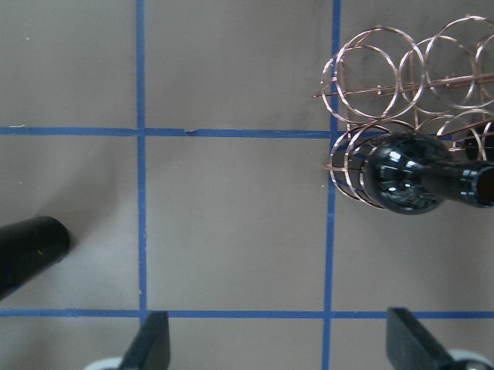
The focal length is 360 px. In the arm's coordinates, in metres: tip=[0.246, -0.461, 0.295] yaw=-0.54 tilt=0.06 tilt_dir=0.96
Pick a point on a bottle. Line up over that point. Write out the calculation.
Bottle: pixel (411, 173)
Spot straight below the gripper: (258, 221)
Gap right in the image ≈ 0.117 m
Gap up in the image ≈ 0.062 m
Image right, in the arm's axes = (cos(yaw), sin(yaw)) = (cos(-0.54), sin(-0.54)) = (0.858, -0.514)
Image up, in the arm's axes = (-sin(yaw), cos(yaw)) = (0.514, 0.858)
Move = gap right × image right + gap up × image up = 0.117 × (0.858, -0.514) + 0.062 × (0.514, 0.858) = (0.132, -0.007) m
Goal = tip + move = (0.246, -0.461) + (0.132, -0.007) = (0.378, -0.468) m
Distance to move = √(0.132² + (-0.007)²) = 0.132 m
Lined up before moving (within 0.02 m)? 0.132 ≥ 0.02, so no
